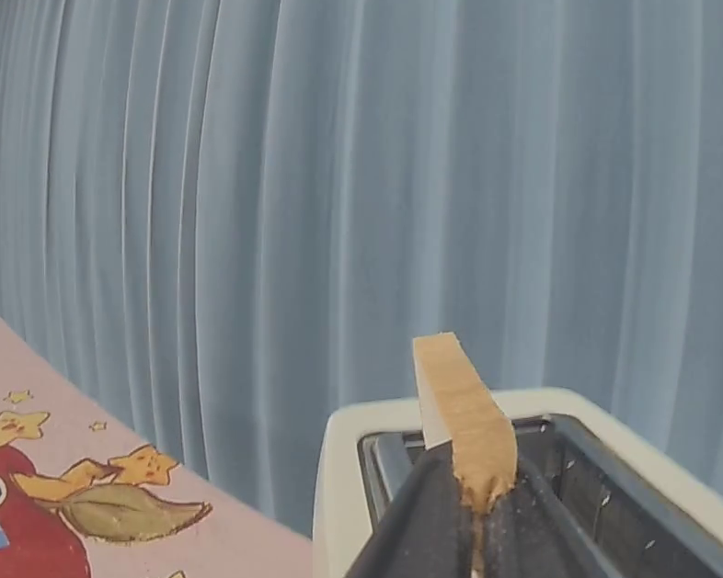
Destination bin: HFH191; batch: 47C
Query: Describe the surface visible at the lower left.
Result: a pink surface with cartoon pictures
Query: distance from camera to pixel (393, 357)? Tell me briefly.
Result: Pixel (393, 357) is at a depth of 90 cm.
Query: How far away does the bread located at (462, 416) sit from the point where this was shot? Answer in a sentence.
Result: The camera sees the bread located at (462, 416) at a depth of 10 cm.
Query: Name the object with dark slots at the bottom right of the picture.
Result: a toaster
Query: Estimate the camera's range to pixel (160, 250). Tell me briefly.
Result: The photo places pixel (160, 250) at a depth of 128 cm.
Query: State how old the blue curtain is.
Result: can't tell from the photo
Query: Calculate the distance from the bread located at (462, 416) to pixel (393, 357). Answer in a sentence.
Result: Pixel (393, 357) lies at a distance from the bread located at (462, 416) of about 80 cm.
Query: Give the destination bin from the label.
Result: HFH191
